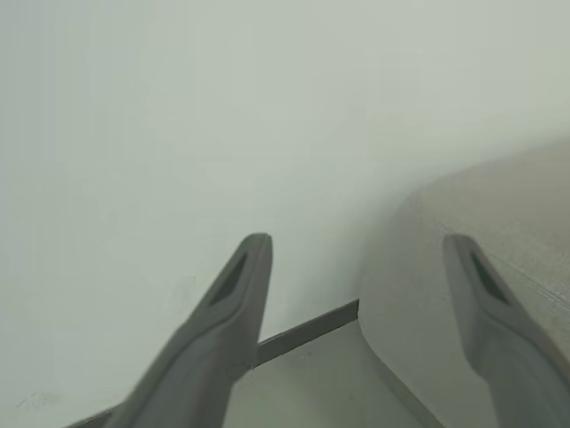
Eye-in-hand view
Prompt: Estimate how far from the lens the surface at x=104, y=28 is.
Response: 0.362 m

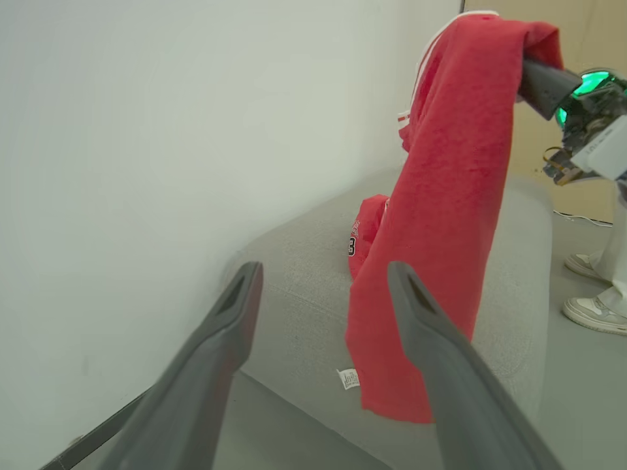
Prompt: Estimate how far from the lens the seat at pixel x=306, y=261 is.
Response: 0.562 m

